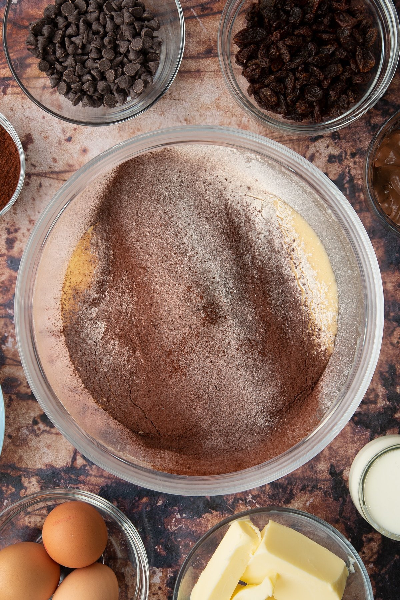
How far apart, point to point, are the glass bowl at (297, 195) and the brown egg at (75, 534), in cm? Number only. 27.3
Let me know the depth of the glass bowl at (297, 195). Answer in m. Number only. 0.387
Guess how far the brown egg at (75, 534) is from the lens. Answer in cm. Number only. 35.2
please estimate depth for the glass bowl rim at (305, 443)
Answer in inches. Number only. 15.0
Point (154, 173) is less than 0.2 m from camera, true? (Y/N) N
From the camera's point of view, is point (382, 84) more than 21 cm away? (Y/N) Y
